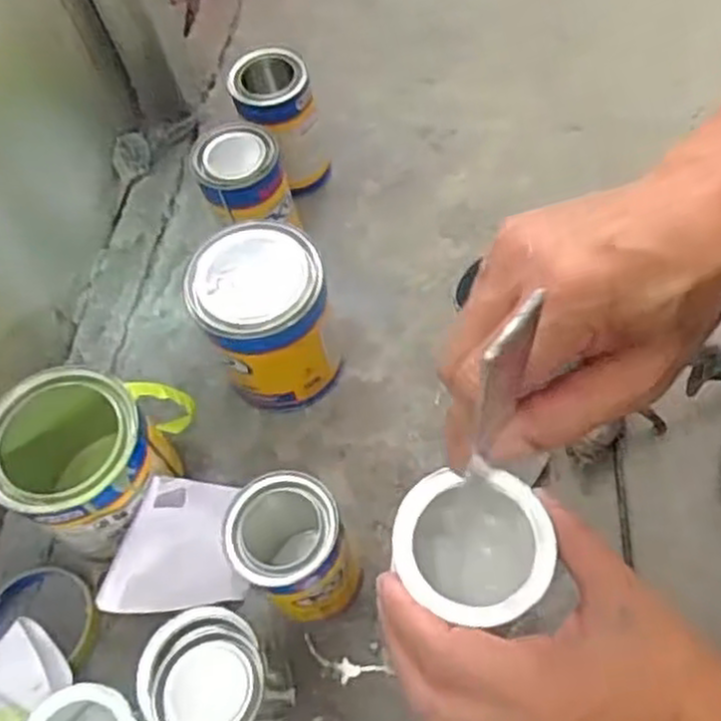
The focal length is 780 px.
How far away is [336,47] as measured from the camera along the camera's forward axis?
0.881 metres

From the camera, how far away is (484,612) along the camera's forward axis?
0.341 metres

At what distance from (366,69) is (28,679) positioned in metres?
0.666

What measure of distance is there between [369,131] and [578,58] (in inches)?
10.38

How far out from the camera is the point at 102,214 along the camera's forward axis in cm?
81.6

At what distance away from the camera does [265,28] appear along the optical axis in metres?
0.896

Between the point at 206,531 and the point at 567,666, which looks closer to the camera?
the point at 567,666

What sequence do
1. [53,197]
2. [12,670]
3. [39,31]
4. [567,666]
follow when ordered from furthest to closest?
1. [53,197]
2. [39,31]
3. [12,670]
4. [567,666]

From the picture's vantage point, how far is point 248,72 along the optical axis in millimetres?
708

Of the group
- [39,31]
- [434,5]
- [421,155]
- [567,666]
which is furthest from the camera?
[434,5]

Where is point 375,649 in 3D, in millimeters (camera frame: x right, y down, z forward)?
(15, 214, 588)

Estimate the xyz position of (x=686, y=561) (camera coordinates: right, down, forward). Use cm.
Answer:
(25.2, 15.3, 57.9)

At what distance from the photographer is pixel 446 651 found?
12.67 inches

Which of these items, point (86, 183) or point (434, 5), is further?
point (434, 5)

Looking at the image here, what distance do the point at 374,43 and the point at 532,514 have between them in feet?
2.261

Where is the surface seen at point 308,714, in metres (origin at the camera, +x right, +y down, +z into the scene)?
(-0.034, 0.253, 0.575)

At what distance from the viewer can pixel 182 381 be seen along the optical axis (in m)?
0.714

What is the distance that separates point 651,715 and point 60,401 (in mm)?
463

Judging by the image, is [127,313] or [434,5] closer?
[127,313]

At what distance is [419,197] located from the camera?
0.791 metres

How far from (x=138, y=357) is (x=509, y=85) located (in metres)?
0.493

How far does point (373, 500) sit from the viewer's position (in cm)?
63.6

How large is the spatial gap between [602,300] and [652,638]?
162mm
